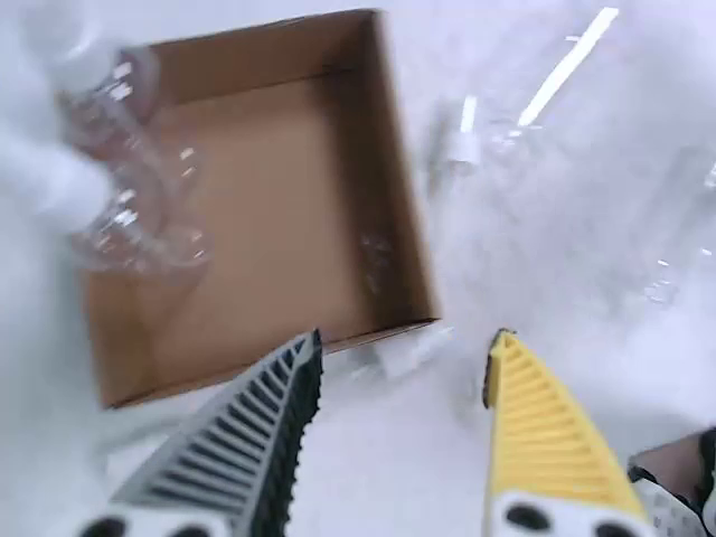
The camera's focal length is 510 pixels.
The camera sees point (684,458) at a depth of 28.0 cm.
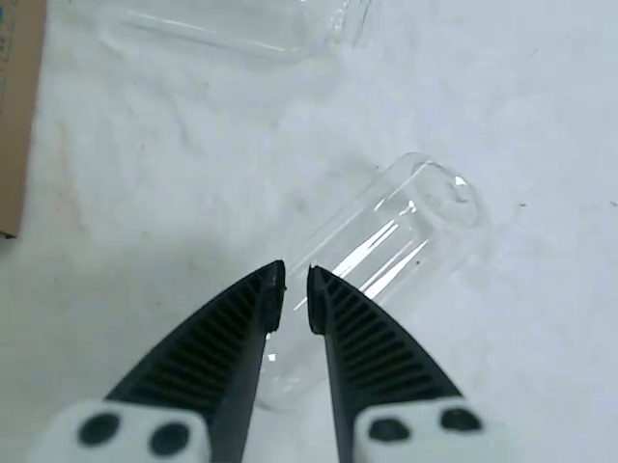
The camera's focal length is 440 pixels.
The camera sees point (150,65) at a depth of 18.3 cm.
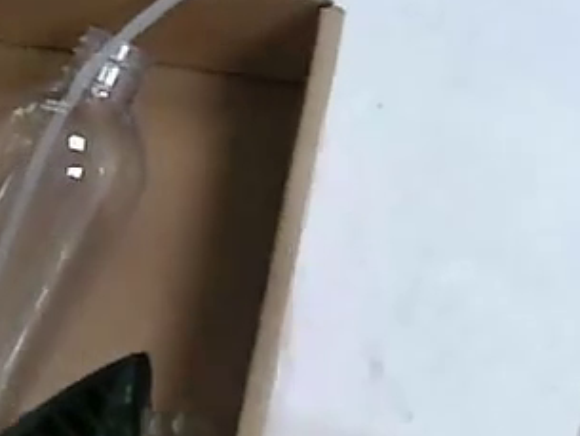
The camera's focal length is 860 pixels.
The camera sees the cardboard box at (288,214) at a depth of 20.4 cm.
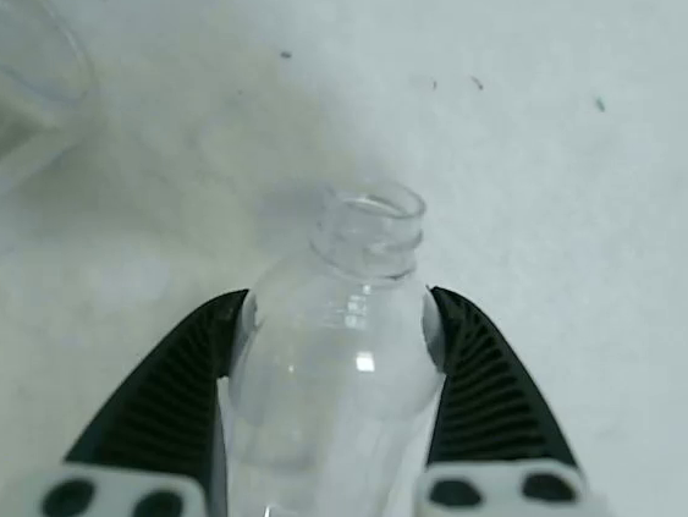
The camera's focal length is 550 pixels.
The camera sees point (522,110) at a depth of 12.6 cm.
